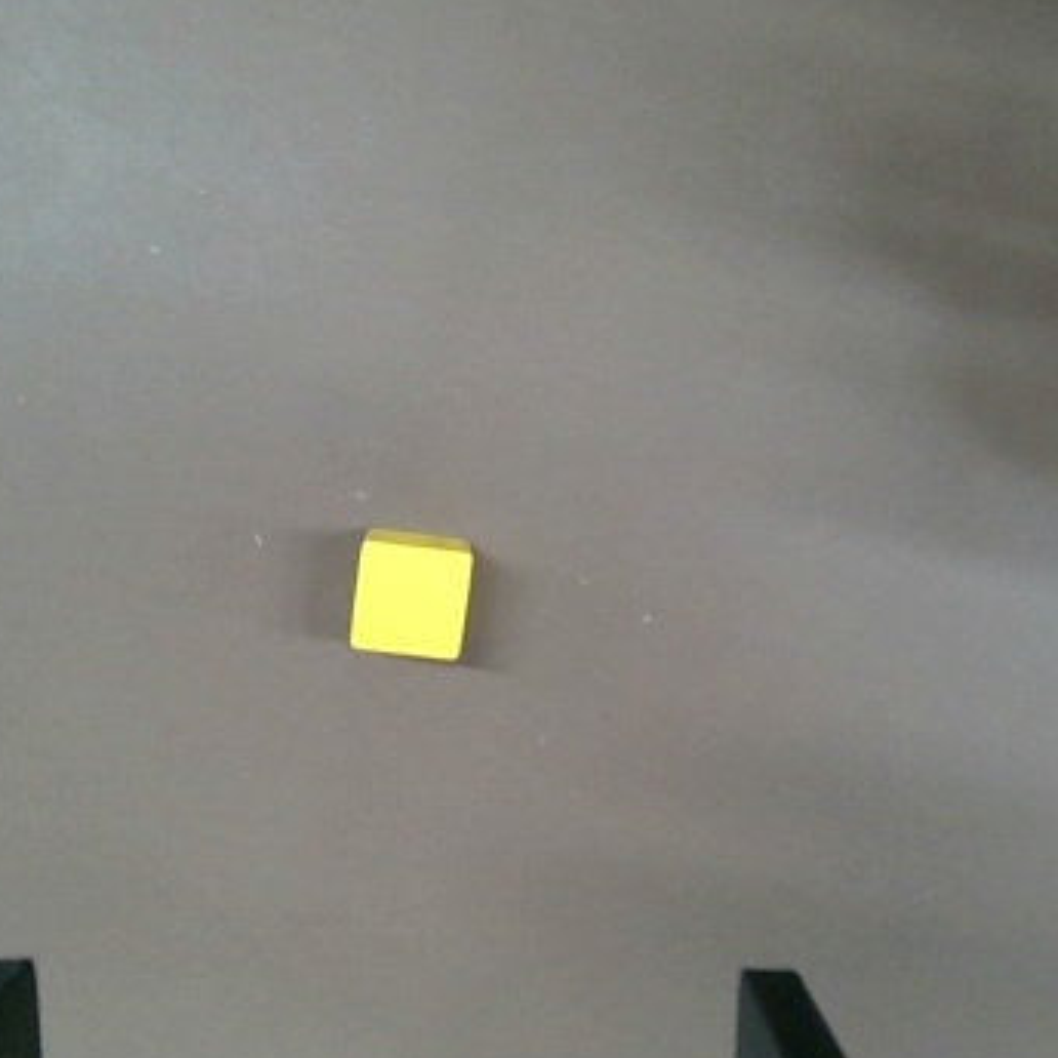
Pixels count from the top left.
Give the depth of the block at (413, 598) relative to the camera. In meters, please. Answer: Looks like 0.529 meters.
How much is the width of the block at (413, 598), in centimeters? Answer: My estimate is 5.4 centimeters.
